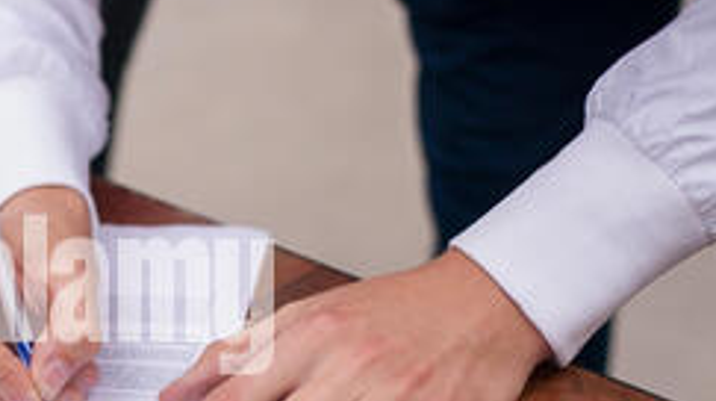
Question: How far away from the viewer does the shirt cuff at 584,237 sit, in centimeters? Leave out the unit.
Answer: 95.3

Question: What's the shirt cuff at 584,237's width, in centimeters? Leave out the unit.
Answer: 8.3

